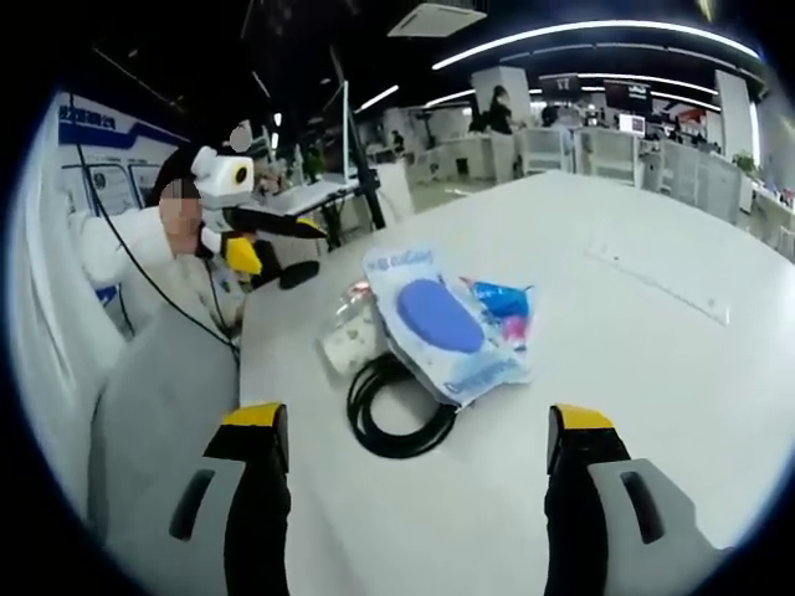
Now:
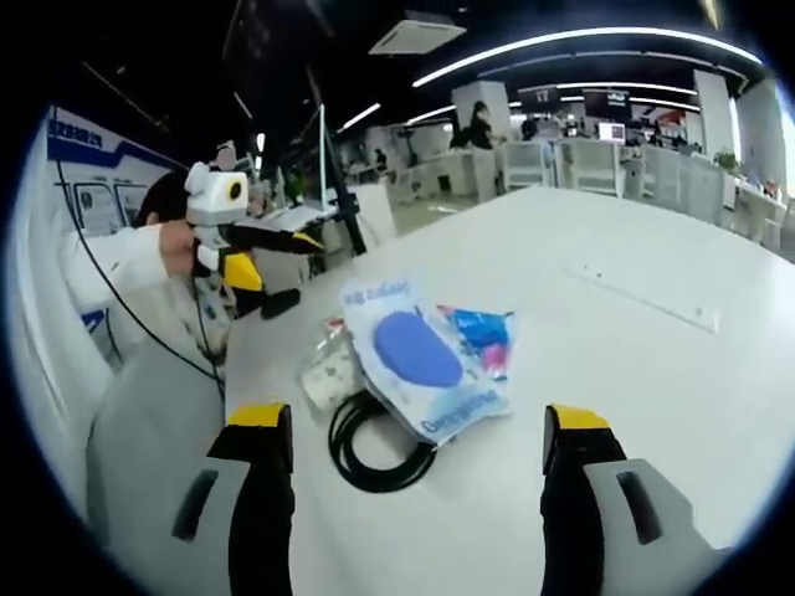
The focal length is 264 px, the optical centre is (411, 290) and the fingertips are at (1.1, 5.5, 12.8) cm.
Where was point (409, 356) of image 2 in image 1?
[432, 321]
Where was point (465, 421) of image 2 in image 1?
[487, 384]
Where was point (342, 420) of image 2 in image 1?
[361, 385]
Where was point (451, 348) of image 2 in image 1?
[473, 316]
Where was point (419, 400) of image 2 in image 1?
[442, 362]
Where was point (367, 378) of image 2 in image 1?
[391, 339]
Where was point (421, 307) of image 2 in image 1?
[444, 276]
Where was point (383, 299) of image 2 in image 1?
[407, 267]
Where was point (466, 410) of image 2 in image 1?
[488, 374]
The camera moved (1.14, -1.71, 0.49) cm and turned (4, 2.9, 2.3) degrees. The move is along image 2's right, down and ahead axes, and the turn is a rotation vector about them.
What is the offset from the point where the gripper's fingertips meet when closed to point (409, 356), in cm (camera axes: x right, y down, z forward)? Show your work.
Same point in image 1: (432, 321)
Lens distortion: too large to triangulate
Depth by eye ~ 24.6 cm
Right of the camera ~ -0.2 cm
Down from the camera ~ 6.4 cm
Offset = (right, down, depth) - fingertips = (-0.2, 6.4, 24.6) - (1.1, 5.5, 12.8) = (-1.3, 0.9, 11.8) cm
Between the fingers? no
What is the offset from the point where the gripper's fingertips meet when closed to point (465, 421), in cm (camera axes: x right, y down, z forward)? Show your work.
Same point in image 1: (487, 384)
Lens distortion: too large to triangulate
Depth by eye ~ 18.3 cm
Right of the camera ~ 4.2 cm
Down from the camera ~ 10.2 cm
Offset = (right, down, depth) - fingertips = (4.2, 10.2, 18.3) - (1.1, 5.5, 12.8) = (3.1, 4.7, 5.5) cm
Between the fingers? no
